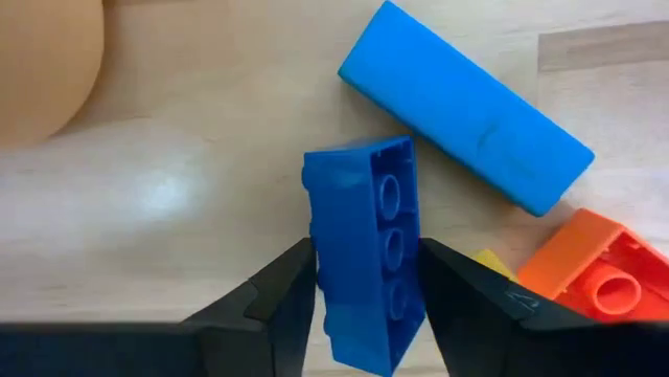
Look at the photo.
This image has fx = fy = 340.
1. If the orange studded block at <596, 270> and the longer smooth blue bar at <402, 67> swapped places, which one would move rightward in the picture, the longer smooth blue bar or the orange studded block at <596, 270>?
The longer smooth blue bar
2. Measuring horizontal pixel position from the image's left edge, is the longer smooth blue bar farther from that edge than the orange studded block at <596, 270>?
No
